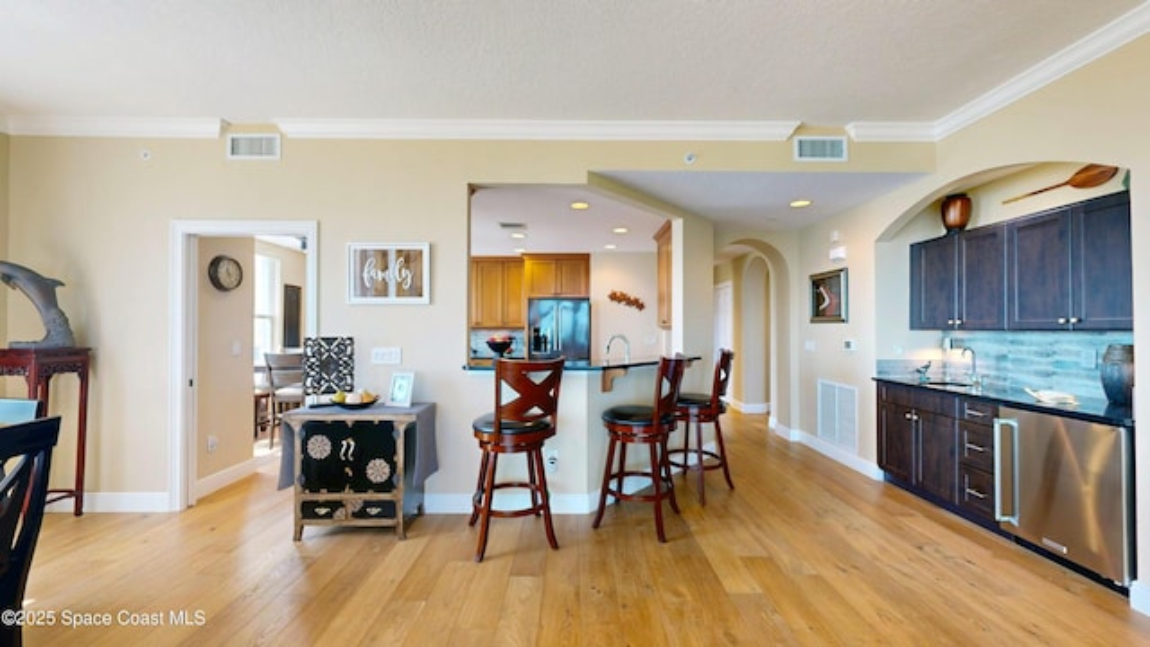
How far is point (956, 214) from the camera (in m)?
3.59
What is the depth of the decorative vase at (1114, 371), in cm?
244.9
